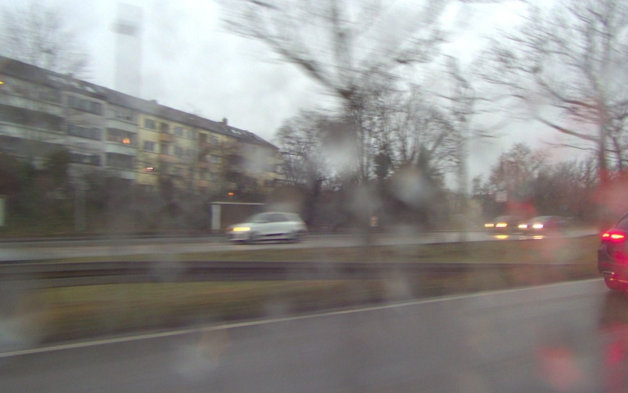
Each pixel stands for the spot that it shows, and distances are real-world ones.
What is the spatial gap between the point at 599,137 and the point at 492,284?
1291 centimetres

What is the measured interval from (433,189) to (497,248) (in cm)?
3491

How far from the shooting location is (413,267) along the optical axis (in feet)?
28.4

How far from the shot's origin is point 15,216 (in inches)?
1158

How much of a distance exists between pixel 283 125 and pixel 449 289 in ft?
107

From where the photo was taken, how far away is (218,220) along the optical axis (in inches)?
1426

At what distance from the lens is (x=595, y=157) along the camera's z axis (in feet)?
58.6

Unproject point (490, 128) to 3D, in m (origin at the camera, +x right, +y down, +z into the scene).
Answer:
(6.66, -2.45, 16.65)

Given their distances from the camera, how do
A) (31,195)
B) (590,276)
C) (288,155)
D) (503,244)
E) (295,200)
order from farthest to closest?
(295,200), (288,155), (31,195), (503,244), (590,276)

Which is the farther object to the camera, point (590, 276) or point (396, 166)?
point (396, 166)

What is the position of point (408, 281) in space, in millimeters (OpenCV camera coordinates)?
(1712, 1472, 7940)

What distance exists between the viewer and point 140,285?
8221mm

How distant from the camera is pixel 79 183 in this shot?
99.1ft

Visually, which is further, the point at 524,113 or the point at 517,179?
the point at 517,179

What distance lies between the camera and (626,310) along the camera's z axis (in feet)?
22.2

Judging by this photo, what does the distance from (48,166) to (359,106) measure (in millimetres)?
30873

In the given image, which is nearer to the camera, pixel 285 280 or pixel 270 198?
pixel 285 280

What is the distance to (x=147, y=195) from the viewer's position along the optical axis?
119ft

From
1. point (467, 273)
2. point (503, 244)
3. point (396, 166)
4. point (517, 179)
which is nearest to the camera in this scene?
point (467, 273)

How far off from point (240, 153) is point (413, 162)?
17.9 meters

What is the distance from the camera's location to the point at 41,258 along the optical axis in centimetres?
567

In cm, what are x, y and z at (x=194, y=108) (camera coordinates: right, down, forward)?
(-942, -669, 3529)

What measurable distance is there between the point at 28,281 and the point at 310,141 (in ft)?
99.2
